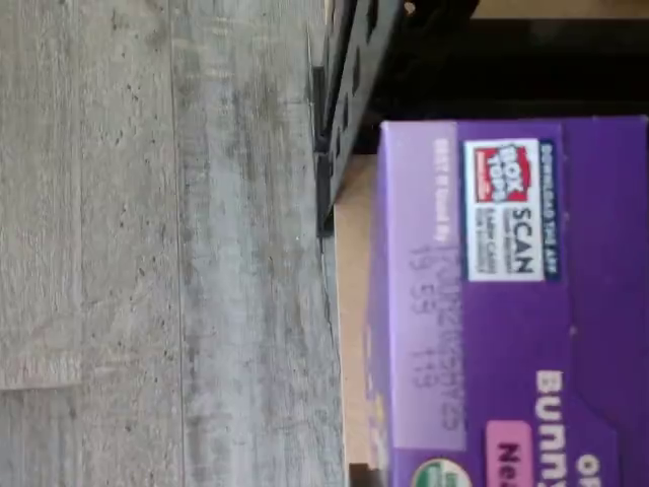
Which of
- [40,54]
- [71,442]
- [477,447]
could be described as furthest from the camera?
[40,54]

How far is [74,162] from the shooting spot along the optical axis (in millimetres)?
373

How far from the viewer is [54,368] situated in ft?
1.17

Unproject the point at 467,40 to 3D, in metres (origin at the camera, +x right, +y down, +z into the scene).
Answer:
(0.056, -0.088, 0.254)

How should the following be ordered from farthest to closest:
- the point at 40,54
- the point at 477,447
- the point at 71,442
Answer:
the point at 40,54 > the point at 71,442 > the point at 477,447

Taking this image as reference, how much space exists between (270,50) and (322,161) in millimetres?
83

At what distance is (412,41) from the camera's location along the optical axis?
0.20 m

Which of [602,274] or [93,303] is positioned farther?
[93,303]

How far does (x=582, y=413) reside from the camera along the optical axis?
0.10 metres

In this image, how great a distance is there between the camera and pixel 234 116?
0.39 metres

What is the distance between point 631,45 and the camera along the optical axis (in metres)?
0.26

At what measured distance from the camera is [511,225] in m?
0.11

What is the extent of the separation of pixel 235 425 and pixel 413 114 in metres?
0.21

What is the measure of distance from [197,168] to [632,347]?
0.31m

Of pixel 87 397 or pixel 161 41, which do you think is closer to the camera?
pixel 87 397

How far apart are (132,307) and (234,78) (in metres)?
0.15

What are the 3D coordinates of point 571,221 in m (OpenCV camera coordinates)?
(0.041, -0.006, 0.107)

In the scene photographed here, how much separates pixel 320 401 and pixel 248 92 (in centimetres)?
19.7

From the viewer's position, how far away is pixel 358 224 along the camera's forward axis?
12.11 inches

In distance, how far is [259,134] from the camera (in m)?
0.39

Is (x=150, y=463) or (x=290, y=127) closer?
(x=150, y=463)

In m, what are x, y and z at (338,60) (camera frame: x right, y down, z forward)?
(0.002, -0.081, 0.256)

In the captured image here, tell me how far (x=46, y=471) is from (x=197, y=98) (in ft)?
0.78
